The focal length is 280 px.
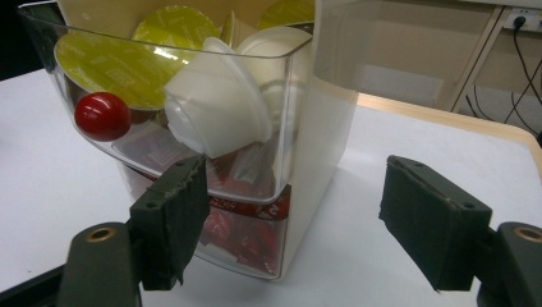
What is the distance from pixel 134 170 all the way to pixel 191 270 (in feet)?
0.277

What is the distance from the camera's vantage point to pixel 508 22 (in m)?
1.204

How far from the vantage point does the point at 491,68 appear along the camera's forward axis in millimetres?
1325

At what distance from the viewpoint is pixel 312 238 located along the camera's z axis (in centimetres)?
22.2

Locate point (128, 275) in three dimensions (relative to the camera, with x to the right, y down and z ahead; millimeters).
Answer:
(-26, 23, 51)

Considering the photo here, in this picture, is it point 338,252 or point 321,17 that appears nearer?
point 321,17

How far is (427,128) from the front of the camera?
36.6 centimetres

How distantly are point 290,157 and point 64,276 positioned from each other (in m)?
0.075

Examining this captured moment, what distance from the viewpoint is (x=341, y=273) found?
200mm

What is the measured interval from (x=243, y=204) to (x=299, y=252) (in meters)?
0.102

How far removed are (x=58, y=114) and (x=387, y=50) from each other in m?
1.516

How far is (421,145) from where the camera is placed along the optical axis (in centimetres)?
33.5

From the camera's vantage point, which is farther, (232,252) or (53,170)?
(53,170)

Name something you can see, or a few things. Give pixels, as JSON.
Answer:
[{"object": "red knob", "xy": [101, 115]}]

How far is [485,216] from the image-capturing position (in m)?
0.065

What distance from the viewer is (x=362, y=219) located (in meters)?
0.240

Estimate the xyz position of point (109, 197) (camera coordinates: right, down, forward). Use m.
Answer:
(-0.144, 0.039, 0.247)

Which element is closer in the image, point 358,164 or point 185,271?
point 185,271
